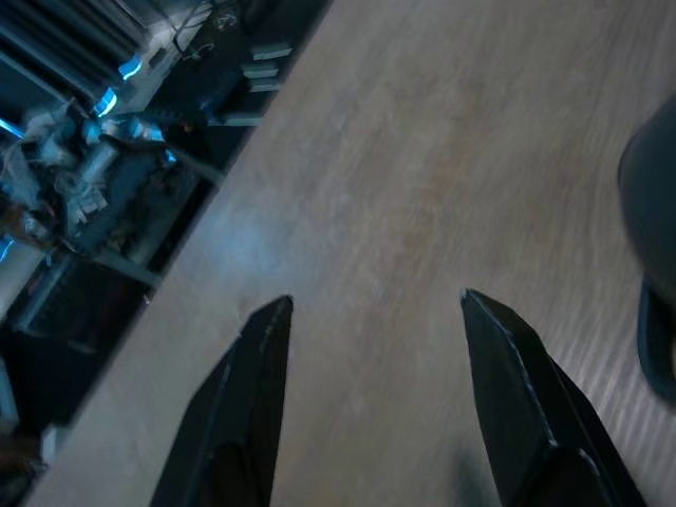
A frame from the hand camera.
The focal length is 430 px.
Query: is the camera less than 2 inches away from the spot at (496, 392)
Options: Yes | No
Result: No
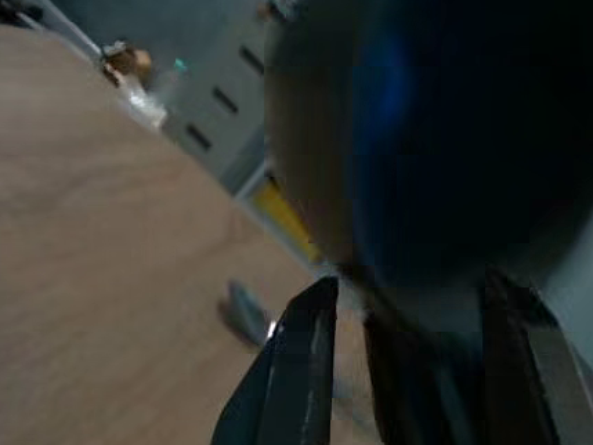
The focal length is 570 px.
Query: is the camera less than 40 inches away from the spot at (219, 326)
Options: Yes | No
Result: Yes
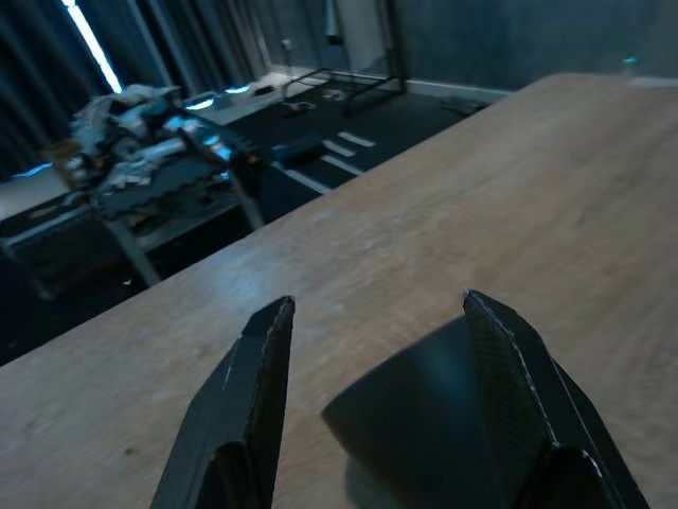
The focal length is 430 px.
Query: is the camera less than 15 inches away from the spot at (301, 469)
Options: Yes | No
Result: Yes
